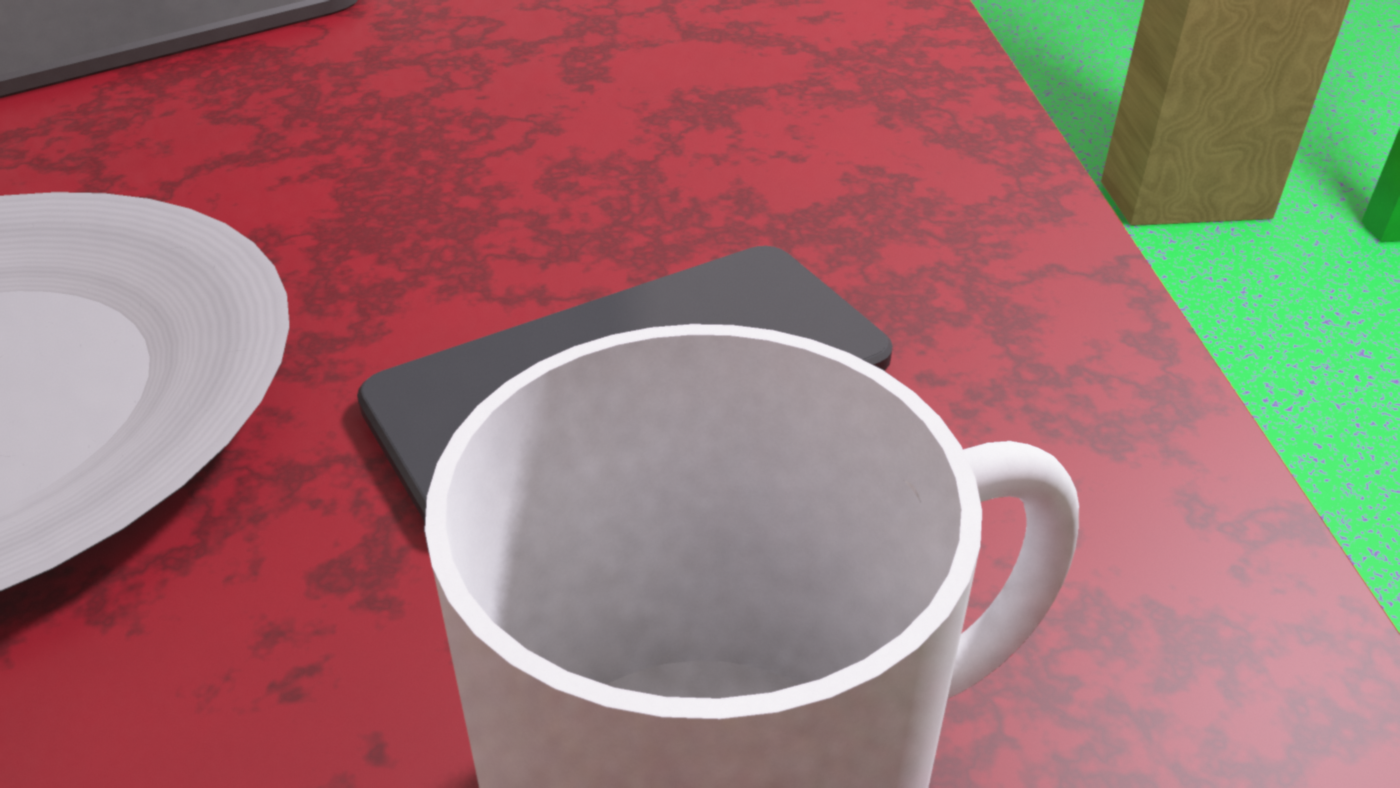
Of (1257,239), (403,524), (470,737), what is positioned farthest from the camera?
(1257,239)

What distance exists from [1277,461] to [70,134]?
0.466m

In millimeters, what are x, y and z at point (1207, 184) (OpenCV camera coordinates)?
(780, -322, 1834)

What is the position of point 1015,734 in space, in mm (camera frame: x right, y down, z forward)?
(71, 76, 268)

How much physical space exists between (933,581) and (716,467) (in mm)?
53

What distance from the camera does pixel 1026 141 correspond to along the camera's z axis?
484 mm

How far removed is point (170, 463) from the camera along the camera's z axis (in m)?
0.316

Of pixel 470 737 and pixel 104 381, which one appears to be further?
pixel 104 381

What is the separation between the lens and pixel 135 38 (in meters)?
0.540

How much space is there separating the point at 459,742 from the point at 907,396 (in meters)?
0.133

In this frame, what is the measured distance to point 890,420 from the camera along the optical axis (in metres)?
0.209

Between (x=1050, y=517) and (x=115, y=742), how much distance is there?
20.8 cm

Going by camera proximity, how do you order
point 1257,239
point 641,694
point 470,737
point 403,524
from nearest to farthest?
point 641,694 → point 470,737 → point 403,524 → point 1257,239

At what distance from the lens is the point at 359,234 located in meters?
0.430

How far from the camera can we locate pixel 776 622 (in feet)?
0.868

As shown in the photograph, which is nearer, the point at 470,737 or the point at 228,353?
the point at 470,737

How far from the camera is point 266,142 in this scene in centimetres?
48.4

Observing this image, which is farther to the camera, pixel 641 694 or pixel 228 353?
pixel 228 353

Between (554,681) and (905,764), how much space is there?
0.198ft

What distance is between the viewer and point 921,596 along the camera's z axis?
215 mm

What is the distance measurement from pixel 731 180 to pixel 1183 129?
4.984ft

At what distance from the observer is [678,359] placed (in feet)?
0.727

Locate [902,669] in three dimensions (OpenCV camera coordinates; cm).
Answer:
(2.8, 3.8, 16.4)
